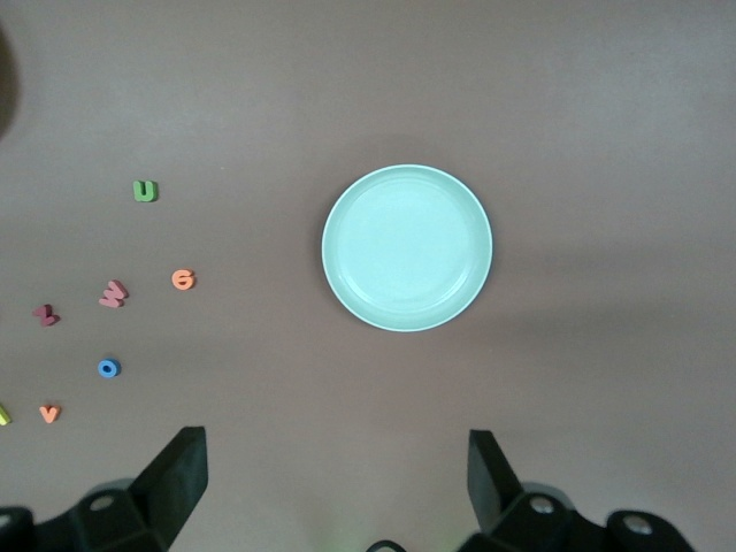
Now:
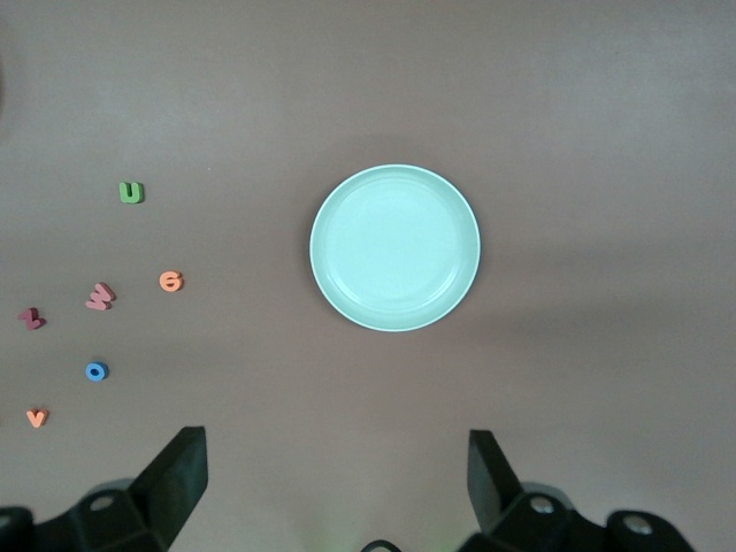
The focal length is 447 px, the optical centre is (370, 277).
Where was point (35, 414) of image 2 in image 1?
[47, 410]
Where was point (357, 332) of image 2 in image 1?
[367, 332]
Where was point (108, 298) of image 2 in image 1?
[121, 296]
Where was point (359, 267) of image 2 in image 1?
[370, 267]
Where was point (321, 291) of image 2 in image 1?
[332, 290]
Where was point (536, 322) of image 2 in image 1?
[547, 323]
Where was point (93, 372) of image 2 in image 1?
[106, 368]
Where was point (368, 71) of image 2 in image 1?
[382, 72]
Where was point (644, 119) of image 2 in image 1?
[659, 120]
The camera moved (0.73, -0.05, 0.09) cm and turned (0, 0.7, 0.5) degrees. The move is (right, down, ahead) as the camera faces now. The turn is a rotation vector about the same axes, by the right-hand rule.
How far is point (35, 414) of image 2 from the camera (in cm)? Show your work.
Match in image 1: (47, 410)
Lens distortion: small
Corrected for the turn = (47, 410) rotated by (0, -0.7, -0.5) degrees = (40, 414)
Shift in x = 40 - 35 = 5 px, too small to triangulate
Estimated depth: about 59.7 cm
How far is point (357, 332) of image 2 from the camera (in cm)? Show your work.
Match in image 1: (367, 332)
Lens distortion: small
Corrected for the turn = (367, 332) rotated by (0, -0.7, -0.5) degrees = (362, 332)
Shift in x = 362 - 357 = 5 px, too small to triangulate
Estimated depth: about 57.0 cm
